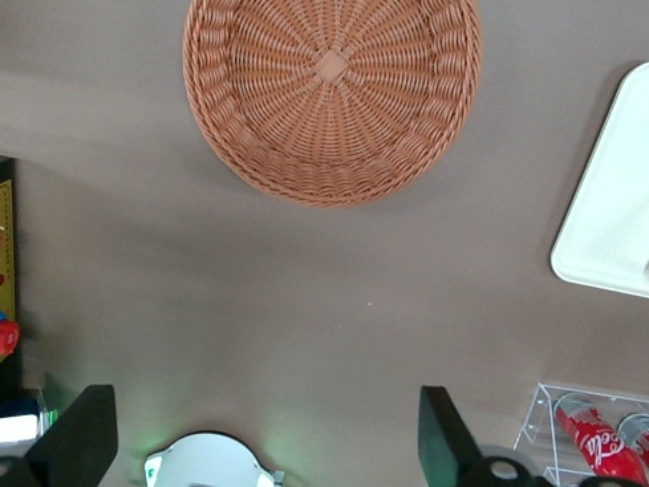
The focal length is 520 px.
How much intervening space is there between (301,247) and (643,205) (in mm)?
407

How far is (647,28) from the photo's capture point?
54.2 cm

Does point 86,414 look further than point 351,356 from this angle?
No

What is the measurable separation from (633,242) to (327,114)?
40.3 centimetres

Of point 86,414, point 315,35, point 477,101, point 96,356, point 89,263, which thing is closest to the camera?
point 86,414

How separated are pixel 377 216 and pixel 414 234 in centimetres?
5.1

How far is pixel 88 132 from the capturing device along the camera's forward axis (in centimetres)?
57.4

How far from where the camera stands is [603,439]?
63.0 cm

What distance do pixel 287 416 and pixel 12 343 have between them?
36.3 centimetres

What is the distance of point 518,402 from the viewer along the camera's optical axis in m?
0.720

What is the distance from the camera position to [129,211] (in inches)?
24.03

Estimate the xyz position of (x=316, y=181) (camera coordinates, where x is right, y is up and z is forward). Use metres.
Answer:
(-0.009, 0.068, 0.563)

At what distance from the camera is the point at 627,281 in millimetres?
649

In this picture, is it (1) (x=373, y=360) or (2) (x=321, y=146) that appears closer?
(2) (x=321, y=146)

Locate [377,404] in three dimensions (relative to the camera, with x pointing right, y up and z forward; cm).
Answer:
(7.3, -22.2, 72.0)

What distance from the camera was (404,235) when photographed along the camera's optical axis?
2.056 ft

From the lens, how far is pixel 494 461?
0.109 m

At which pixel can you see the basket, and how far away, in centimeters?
(333, 51), 53.4 centimeters
